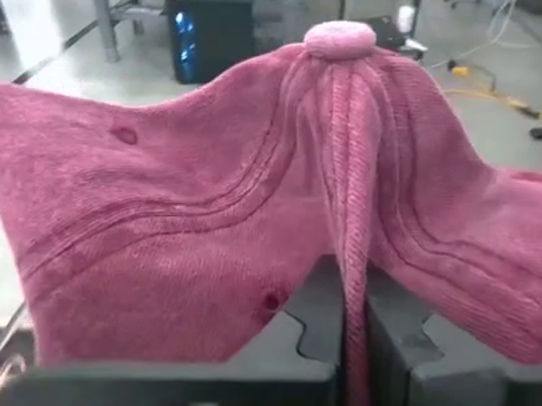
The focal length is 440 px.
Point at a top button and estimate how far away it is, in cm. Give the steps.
Position in the image: (342, 36)
Edge pixels: (305, 40), (375, 40)
Apparent size = 375 − 305 = 70 px
Real size ≈ 2.0 cm
Distance = focal length × real size / apparent size = 440 × 2.0 / 70 = 12.6 cm
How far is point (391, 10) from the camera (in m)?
3.83
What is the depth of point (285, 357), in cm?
6.0
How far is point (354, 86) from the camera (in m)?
0.11
